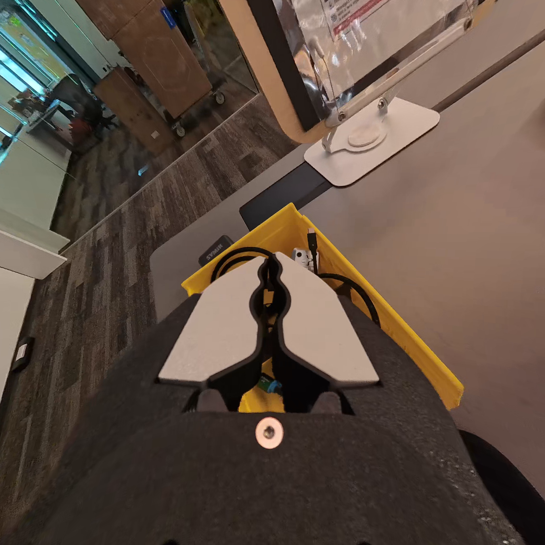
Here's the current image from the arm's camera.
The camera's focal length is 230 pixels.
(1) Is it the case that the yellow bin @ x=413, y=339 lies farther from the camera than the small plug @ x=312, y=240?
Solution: No
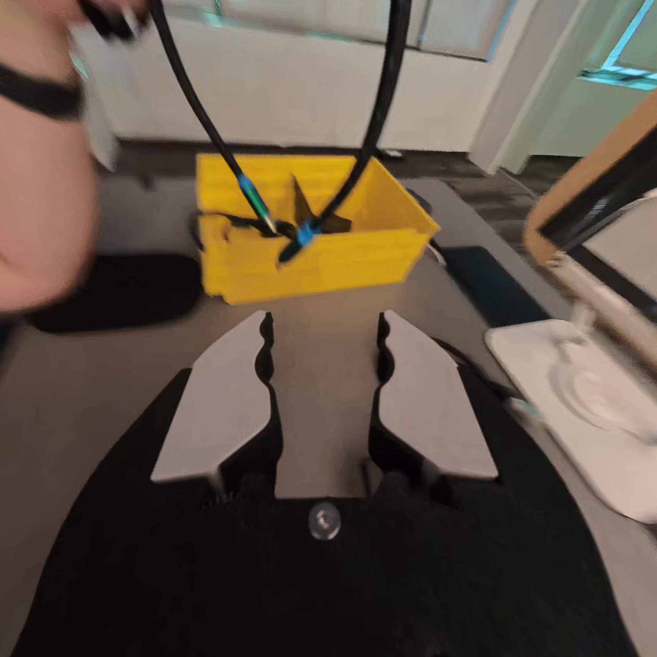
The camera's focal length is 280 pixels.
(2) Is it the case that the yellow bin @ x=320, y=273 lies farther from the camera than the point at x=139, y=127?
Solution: No
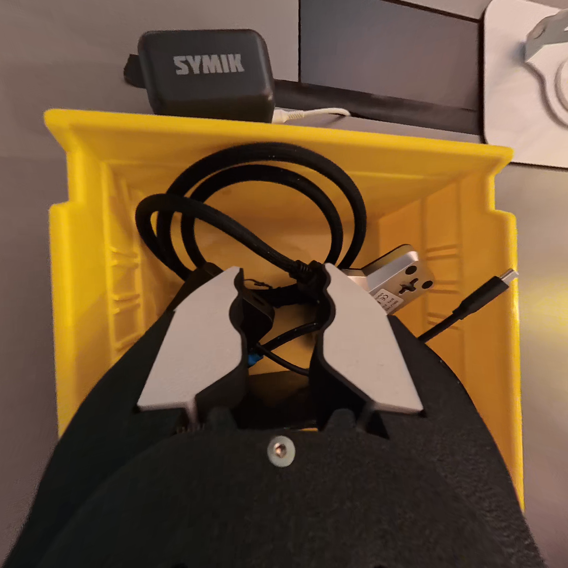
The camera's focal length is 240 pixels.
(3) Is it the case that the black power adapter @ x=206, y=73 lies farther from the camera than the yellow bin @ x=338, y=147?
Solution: Yes
